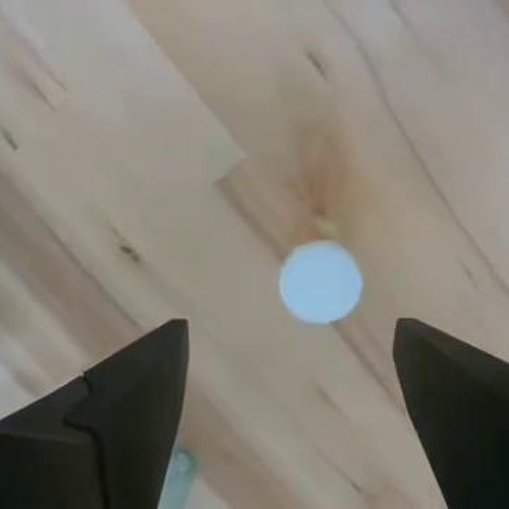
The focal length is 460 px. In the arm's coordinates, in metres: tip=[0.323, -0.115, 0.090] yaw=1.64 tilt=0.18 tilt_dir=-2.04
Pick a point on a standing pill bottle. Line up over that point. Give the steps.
Standing pill bottle: at (321, 283)
Where the gripper would land: (300, 286)
Gap right in the image ≈ 0.007 m
Gap up in the image ≈ 0.001 m
Image right, in the arm's axes = (cos(yaw), sin(yaw)) = (cos(1.64), sin(1.64)) = (-0.069, 0.998)
Image up, in the arm's axes = (-sin(yaw), cos(yaw)) = (-0.998, -0.069)
Move = gap right × image right + gap up × image up = 0.007 × (-0.069, 0.998) + 0.001 × (-0.998, -0.069) = (-0.001, 0.007) m
New position = tip + move = (0.323, -0.115) + (-0.001, 0.007) = (0.322, -0.108) m
Length of the move = √((-0.001)² + 0.007²) = 0.007 m
Already lined up (within 0.02 m)? 0.007 < 0.02, so yes
